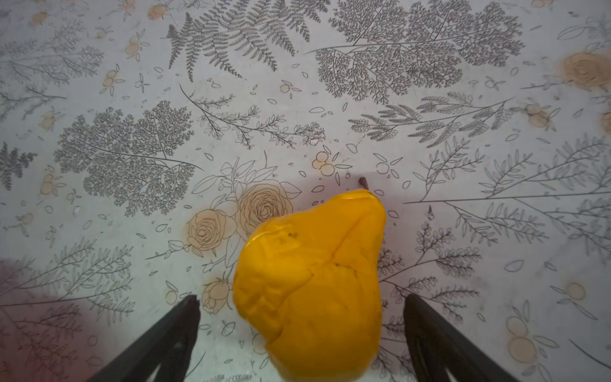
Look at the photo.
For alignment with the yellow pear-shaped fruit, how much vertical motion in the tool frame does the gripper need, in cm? 2.3 up
